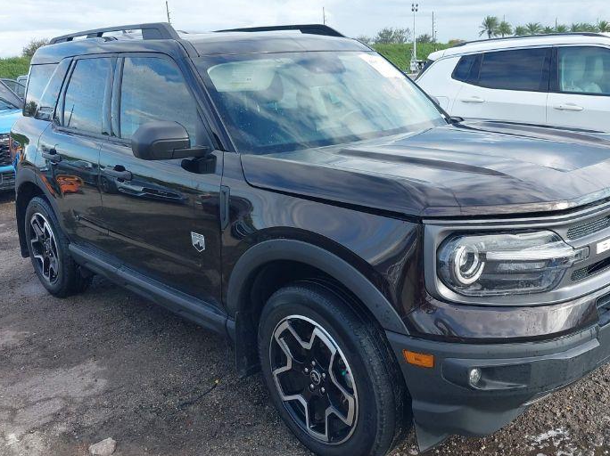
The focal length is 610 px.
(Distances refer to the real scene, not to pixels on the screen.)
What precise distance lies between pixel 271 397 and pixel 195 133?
1385 mm

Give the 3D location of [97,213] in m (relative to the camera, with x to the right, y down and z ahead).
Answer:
(-1.35, -0.10, 4.02)

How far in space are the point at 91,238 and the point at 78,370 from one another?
91cm

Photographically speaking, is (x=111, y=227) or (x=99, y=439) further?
(x=111, y=227)

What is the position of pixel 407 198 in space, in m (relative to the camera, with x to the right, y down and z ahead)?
(0.37, -0.11, 2.20)

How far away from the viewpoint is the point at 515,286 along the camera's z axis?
2.16 meters

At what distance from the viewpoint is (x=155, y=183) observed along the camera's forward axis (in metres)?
3.35

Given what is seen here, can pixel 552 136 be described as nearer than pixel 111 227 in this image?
Yes

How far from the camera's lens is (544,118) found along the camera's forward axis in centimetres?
607

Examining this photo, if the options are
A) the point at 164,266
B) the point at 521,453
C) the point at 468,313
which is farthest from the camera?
the point at 164,266

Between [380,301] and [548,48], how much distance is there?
495cm

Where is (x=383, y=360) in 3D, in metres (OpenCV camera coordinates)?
(0.30, 0.52, 2.36)

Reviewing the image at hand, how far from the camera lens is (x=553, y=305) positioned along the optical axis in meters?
2.13

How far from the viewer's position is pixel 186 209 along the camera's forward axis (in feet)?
10.3

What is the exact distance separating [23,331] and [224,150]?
101 inches

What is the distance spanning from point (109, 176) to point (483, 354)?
8.47 feet

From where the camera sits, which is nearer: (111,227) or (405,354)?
(405,354)

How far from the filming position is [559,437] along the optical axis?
2.80m

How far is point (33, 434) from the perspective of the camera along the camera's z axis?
127 inches

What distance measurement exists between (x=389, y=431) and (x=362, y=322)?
1.46 feet

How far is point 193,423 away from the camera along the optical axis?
10.4 ft

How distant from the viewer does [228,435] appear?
3046 mm

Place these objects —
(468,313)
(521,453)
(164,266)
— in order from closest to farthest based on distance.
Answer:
(468,313) < (521,453) < (164,266)
